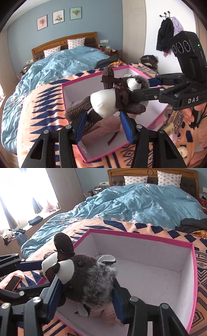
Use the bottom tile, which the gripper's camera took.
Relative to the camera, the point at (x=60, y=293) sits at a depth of 94 mm.
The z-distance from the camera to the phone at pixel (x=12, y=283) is 343 mm.
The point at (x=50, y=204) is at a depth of 2280 mm.
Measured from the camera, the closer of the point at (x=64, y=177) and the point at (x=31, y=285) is the point at (x=31, y=285).
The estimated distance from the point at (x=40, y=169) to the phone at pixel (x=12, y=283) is 2629 mm.
